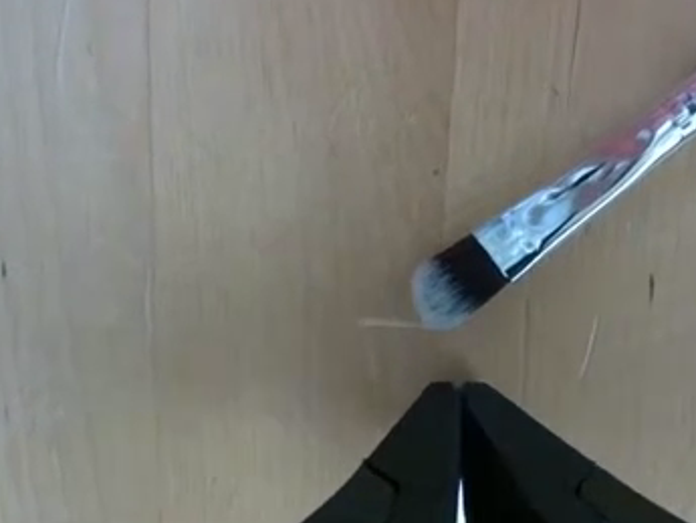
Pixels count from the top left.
Need depth of point 39,283 from the camera.
a. 5.7 centimeters
b. 10.4 centimeters
b
Can you tell if the thin dark-handled paintbrush at 628,140 is more than 6 centimeters away from the camera?
a. Yes
b. No
a
Less than 5 centimeters from the camera: is that where point 71,404 is?
a. No
b. Yes
a
Distance of point 487,354 from the lens?
a. 10.0 centimeters
b. 6.0 centimeters
a
Let me check the distance from the thin dark-handled paintbrush at 628,140 to point 71,404.
a. 19.8 centimeters
b. 9.5 centimeters
b
From where this photo was taken, how far away is point 122,423?
a. 7.3 centimeters
b. 10.7 centimeters
c. 5.0 centimeters
d. 3.5 centimeters
b
